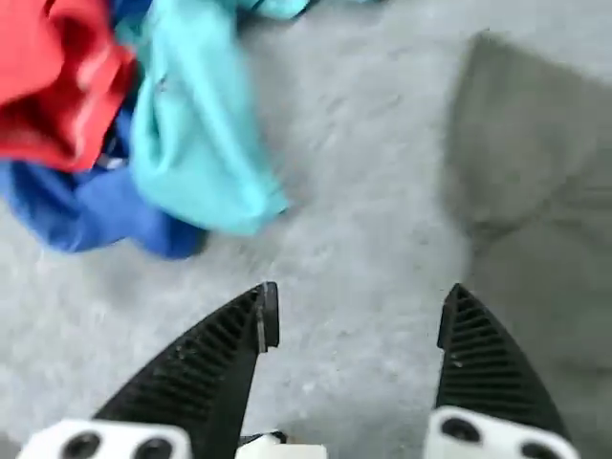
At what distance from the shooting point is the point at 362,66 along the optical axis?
0.836ft

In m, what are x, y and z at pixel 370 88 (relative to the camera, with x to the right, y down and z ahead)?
(0.045, -0.080, 0.255)

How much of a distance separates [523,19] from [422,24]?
0.198 feet

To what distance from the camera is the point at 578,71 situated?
254mm

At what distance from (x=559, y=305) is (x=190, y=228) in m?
0.223

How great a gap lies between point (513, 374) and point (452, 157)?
18.5 centimetres

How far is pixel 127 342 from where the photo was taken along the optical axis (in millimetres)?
270

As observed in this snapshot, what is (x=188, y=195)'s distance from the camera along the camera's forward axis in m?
0.218

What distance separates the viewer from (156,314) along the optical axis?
10.53 inches

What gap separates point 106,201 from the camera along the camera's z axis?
236mm

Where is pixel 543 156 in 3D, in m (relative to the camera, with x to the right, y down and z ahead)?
(0.146, -0.040, 0.255)

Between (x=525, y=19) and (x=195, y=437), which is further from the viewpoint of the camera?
(x=525, y=19)

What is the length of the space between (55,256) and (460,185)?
0.250 meters

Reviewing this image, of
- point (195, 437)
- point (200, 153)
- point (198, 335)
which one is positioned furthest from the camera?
point (200, 153)

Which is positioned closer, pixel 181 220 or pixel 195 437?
pixel 195 437

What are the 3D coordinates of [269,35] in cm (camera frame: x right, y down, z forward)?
(-1.5, -11.0, 25.6)

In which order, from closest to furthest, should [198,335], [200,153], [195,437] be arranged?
[195,437] → [198,335] → [200,153]

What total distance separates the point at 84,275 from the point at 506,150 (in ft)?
0.867

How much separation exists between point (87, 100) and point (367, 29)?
0.523ft

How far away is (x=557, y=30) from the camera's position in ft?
0.839

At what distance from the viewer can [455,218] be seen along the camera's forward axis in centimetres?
25.8

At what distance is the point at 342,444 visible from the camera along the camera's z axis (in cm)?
26.9
